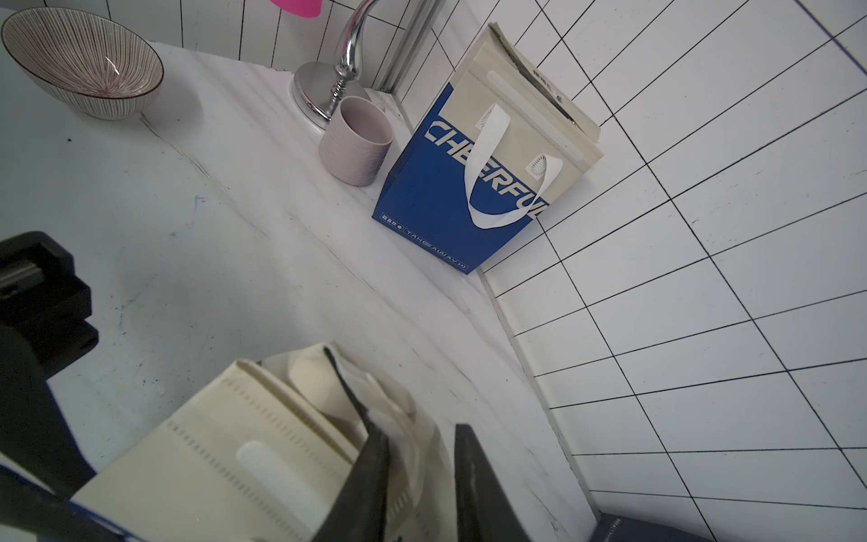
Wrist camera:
Seen from the wrist camera, should the robot steer its gripper right or left to retreat from the mug?

right

Which way should the gripper move sideways to bump into the mug, left or right, from the camera's view?

left

